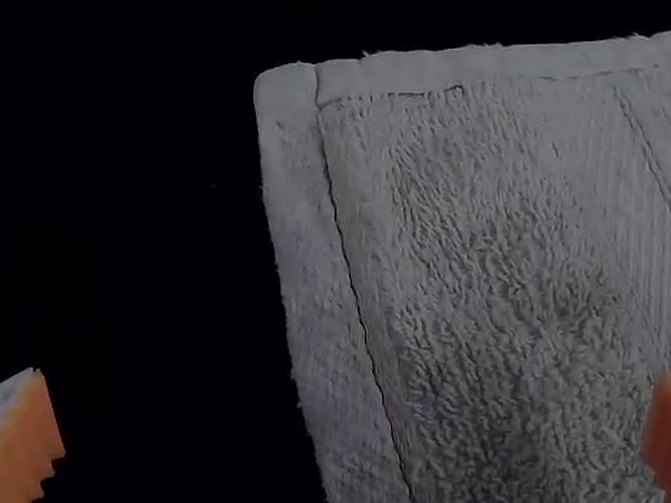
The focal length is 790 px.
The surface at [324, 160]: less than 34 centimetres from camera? yes
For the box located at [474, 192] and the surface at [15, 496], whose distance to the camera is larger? not visible
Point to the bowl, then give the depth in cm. not visible
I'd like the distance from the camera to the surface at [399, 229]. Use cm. ~14.9 centimetres
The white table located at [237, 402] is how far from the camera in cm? no white table in view
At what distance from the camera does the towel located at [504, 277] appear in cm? ~14.6 centimetres
